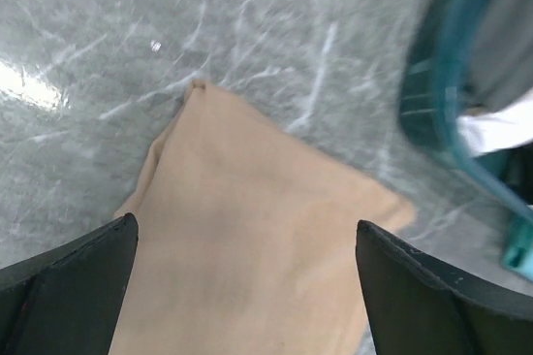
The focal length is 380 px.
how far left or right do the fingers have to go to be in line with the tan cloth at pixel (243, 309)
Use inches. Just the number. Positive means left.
0.3

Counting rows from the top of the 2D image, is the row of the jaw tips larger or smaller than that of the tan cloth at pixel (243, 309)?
smaller

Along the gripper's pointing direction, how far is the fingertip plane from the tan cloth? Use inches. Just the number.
1.5

